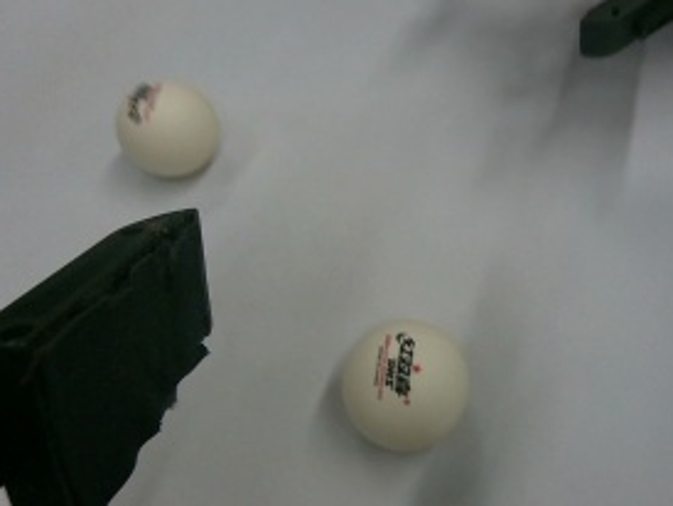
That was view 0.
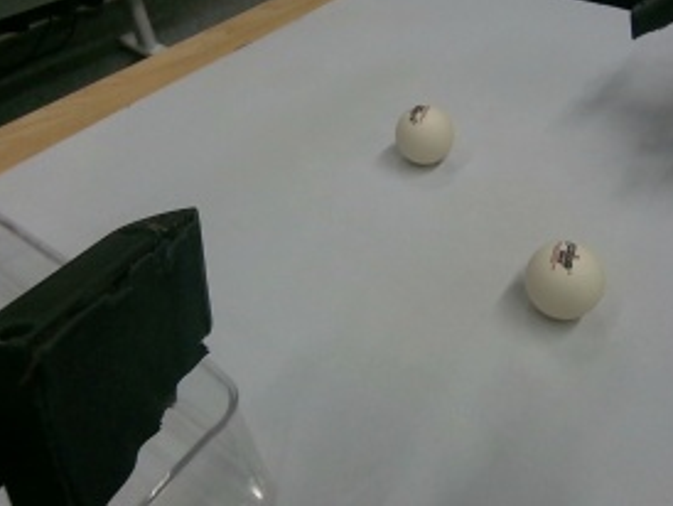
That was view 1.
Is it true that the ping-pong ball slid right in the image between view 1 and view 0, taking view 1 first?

No.

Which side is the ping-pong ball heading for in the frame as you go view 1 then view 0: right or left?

Left.

